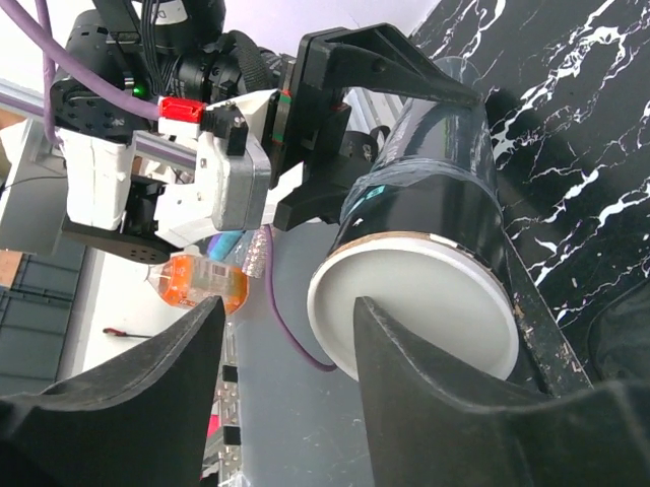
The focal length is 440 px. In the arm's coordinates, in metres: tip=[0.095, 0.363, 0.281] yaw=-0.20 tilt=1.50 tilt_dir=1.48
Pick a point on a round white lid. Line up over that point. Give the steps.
Round white lid: at (440, 293)
Where the gripper would land: (311, 312)
Gap right in the image ≈ 0.041 m
Gap up in the image ≈ -0.006 m (as if seen from straight overhead; perspective puts the point's pixel above the landing spot)
Image right, in the arm's axes = (cos(yaw), sin(yaw)) = (cos(-0.20), sin(-0.20)) = (0.980, -0.199)
Image up, in the arm's axes = (-sin(yaw), cos(yaw)) = (0.199, 0.980)
Move = gap right * image right + gap up * image up = 0.041 * (0.980, -0.199) + (-0.006) * (0.199, 0.980) = (0.039, -0.014) m
Target = tip + move = (0.095, 0.363) + (0.039, -0.014) = (0.134, 0.349) m
Distance to move = sqrt(0.039^2 + (-0.014)^2) = 0.041 m
Lined up before the move (within 0.02 m)? 0.041 >= 0.02, so no
